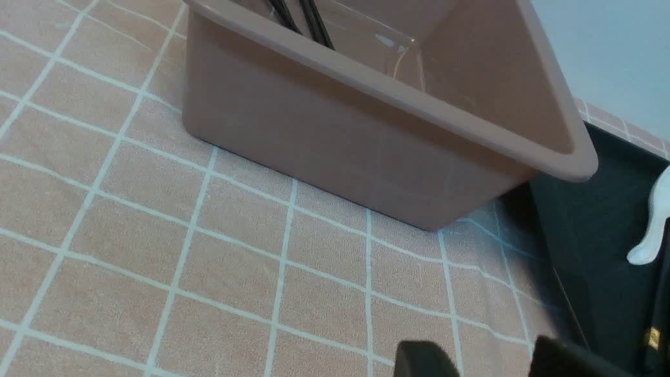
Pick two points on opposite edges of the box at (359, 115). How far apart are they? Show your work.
Real span: about 20.7 cm
Endpoints: (182, 115), (579, 115)
Apparent span = 579 - 182 = 397 px
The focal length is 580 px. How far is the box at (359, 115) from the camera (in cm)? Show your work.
Depth = focal length * real span / apparent span = 580 * 20.7 / 397 = 30.2 cm
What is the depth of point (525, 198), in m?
0.408
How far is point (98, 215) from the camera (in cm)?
25.4
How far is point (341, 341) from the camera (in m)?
0.262
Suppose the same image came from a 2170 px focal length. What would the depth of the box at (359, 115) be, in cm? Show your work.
Depth = focal length * real span / apparent span = 2170 * 20.7 / 397 = 113.1 cm
